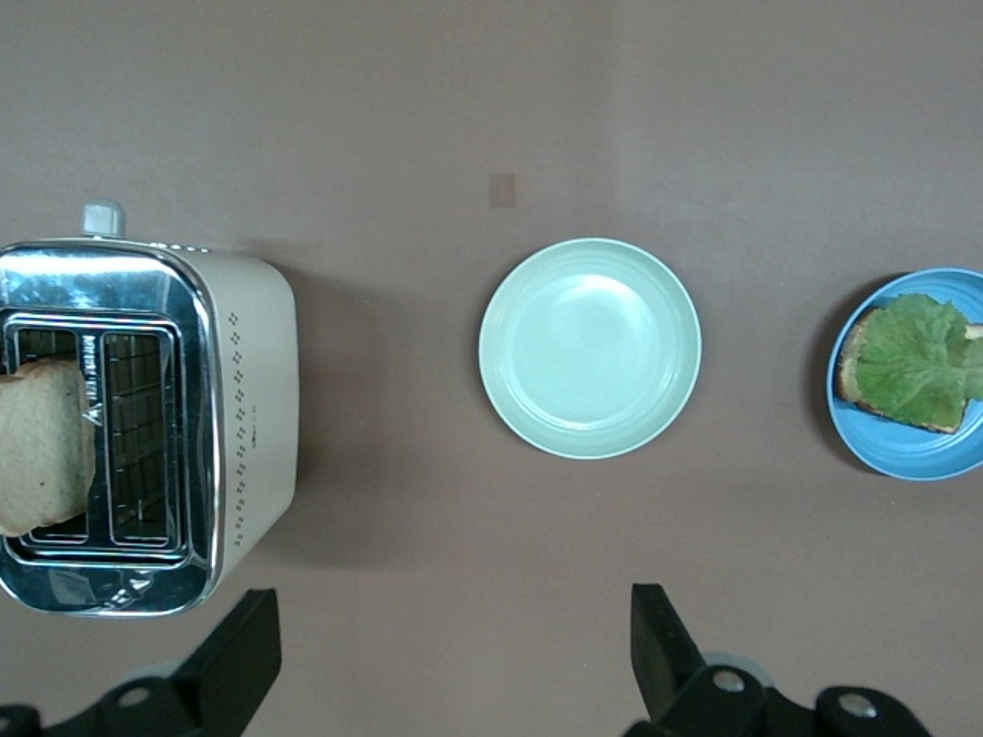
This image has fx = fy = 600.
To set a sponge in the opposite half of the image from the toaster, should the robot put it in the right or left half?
right
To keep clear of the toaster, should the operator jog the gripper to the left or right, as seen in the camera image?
right
